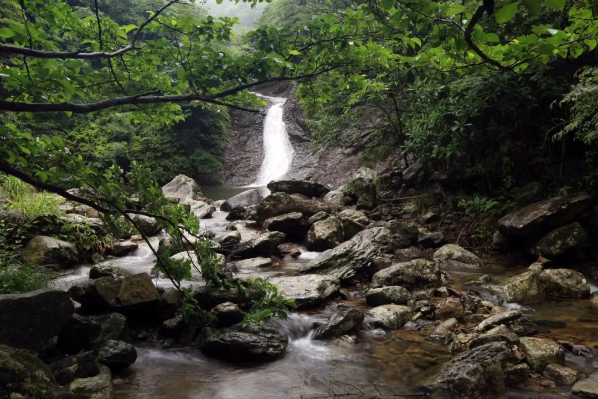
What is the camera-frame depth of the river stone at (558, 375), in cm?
374.2
